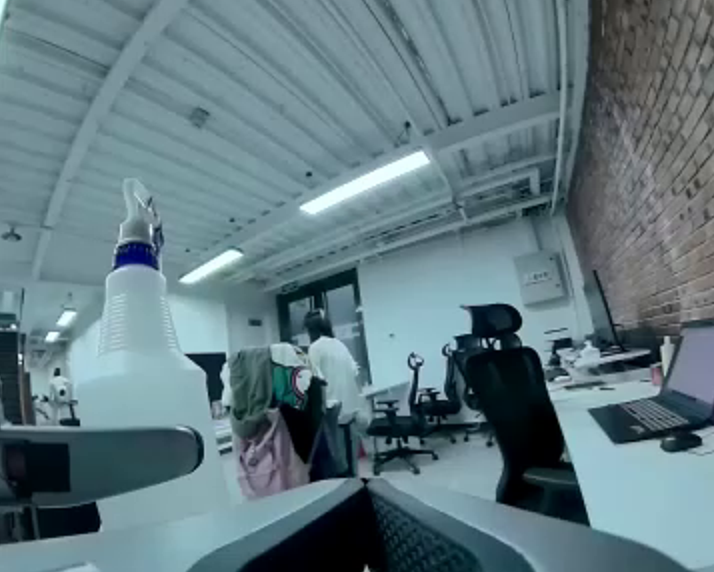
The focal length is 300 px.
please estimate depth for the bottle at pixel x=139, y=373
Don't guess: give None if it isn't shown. Maybe 0.14 m.
